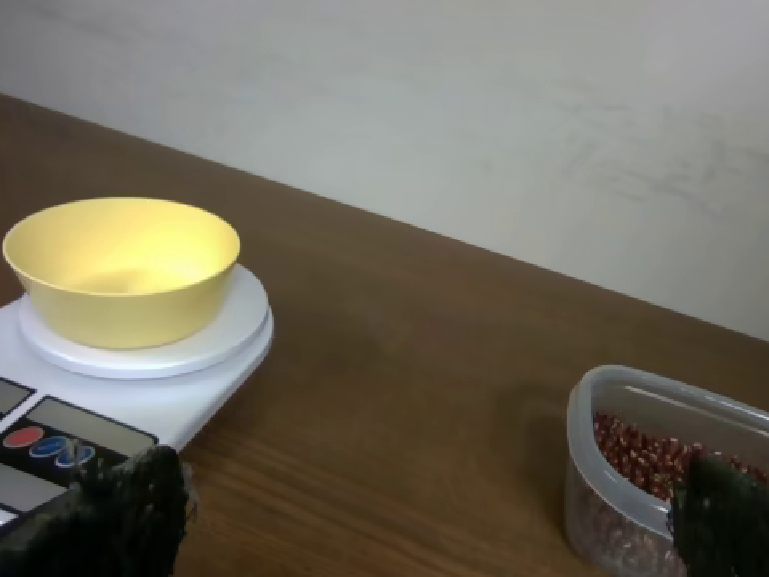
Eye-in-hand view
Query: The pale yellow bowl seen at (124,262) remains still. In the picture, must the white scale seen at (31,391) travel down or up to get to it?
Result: up
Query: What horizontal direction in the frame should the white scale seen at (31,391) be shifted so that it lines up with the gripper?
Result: right
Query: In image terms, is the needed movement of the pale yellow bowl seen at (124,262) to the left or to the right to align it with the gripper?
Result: right
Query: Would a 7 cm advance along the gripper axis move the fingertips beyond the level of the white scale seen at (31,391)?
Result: no
